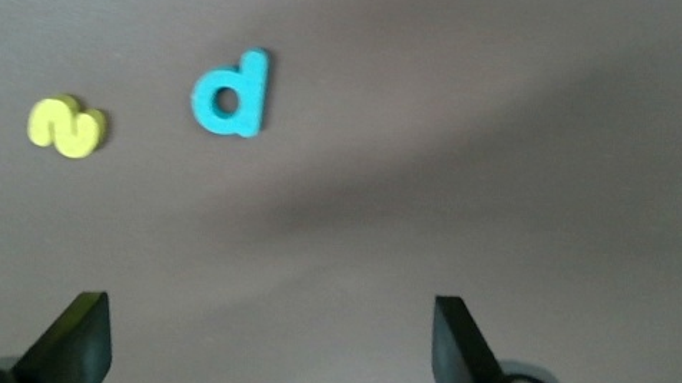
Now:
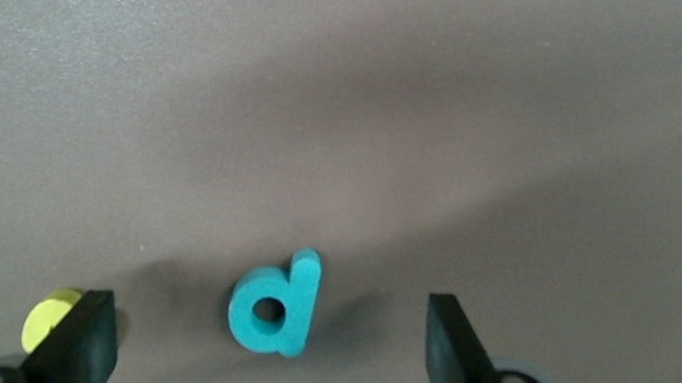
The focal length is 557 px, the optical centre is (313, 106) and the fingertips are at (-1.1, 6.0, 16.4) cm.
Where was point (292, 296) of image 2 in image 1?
[244, 83]
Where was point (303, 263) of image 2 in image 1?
[250, 55]
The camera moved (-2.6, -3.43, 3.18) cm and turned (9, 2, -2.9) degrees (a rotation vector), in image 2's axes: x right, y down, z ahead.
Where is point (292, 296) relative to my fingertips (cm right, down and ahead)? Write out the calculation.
Match in image 1: (244, 83)
Lens distortion: small
Without the rotation = (244, 83) rotated by (-9, -2, 2.9) degrees = (223, 167)
Shift in y = 167 - 296 = -129 px
Pixels from centre = 167 - 106 = 61 px
Depth = (focal length · move down - pixels from centre · move ahead) / shift = (557 · (-3.43) - 61 · 3.18) / (-129) = (-1910.51 - 193.98) / (-129) = -2104.49 / (-129) = 16.3 cm
Right of the camera = (x - centre x) · depth / focal length = (292 - 313) · 16.3 / 557 = -0.6 cm
Down from the camera = (y - centre y) · depth / focal length = (296 - 106) · 16.3 / 557 = 5.6 cm
Offset = (right, down, depth) - fingertips = (-0.6, 5.6, 16.3) - (-1.1, 6.0, 16.4) = (0.5, -0.4, -0.1) cm
If I closed now, would that point be between the fingertips? yes
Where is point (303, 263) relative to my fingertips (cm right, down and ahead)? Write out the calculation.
Match in image 1: (250, 55)
Lens distortion: small
Without the rotation = (250, 55) rotated by (-9, -2, 2.9) degrees = (231, 139)
Shift in y = 139 - 263 = -124 px
Pixels from centre = 139 - 106 = 33 px
Depth = (focal length · move down - pixels from centre · move ahead) / shift = (557 · (-3.43) - 33 · 3.18) / (-124) = (-1910.51 - 104.94) / (-124) = -2015.45 / (-124) = 16.3 cm
Right of the camera = (x - centre x) · depth / focal length = (303 - 313) · 16.3 / 557 = -0.3 cm
Down from the camera = (y - centre y) · depth / focal length = (263 - 106) · 16.3 / 557 = 4.6 cm
Offset = (right, down, depth) - fingertips = (-0.3, 4.6, 16.3) - (-1.1, 6.0, 16.4) = (0.8, -1.4, -0.1) cm
If I closed now, would that point be between the fingertips? maybe
